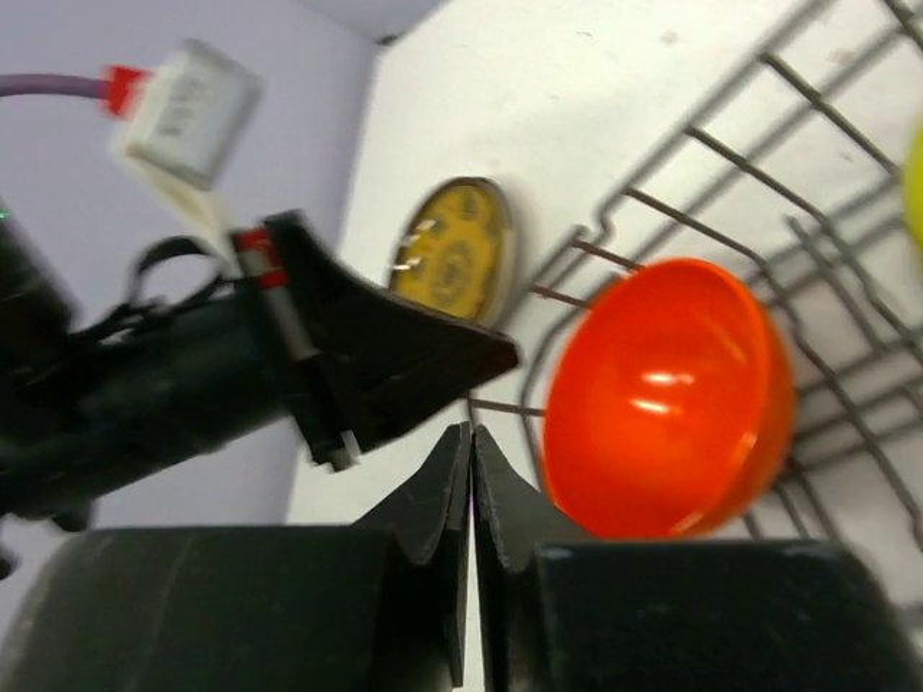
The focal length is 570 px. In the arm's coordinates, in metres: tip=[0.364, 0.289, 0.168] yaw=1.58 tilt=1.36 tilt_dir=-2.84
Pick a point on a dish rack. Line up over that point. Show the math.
Dish rack: at (825, 253)
Spot straight below the gripper: (701, 459)
Error right in the image ≈ 0.039 m
Error up in the image ≈ 0.085 m
Image right, in the arm's axes = (cos(yaw), sin(yaw)) = (cos(1.58), sin(1.58)) = (-0.009, 1.000)
Image up, in the arm's axes = (-sin(yaw), cos(yaw)) = (-1.000, -0.009)
Move = error right · image right + error up · image up = 0.039 · (-0.009, 1.000) + 0.085 · (-1.000, -0.009) = (-0.085, 0.038) m
New position = tip + move = (0.364, 0.289) + (-0.085, 0.038) = (0.279, 0.327) m
Distance to move = √((-0.085)² + 0.038²) = 0.093 m
Lined up before moving (within 0.02 m)? 0.093 ≥ 0.02, so no
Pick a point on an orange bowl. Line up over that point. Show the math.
Orange bowl: at (671, 407)
Spot straight below the gripper: (701, 459)
Error right in the image ≈ -0.014 m
Error up in the image ≈ 0.023 m
Image right, in the arm's axes = (cos(yaw), sin(yaw)) = (cos(1.58), sin(1.58)) = (-0.009, 1.000)
Image up, in the arm's axes = (-sin(yaw), cos(yaw)) = (-1.000, -0.009)
Move = error right · image right + error up · image up = -0.014 · (-0.009, 1.000) + 0.023 · (-1.000, -0.009) = (-0.023, -0.014) m
New position = tip + move = (0.364, 0.289) + (-0.023, -0.014) = (0.341, 0.275) m
Distance to move = √((-0.023)² + (-0.014)²) = 0.027 m
Lined up before moving (within 0.02 m)? 0.027 ≥ 0.02, so no
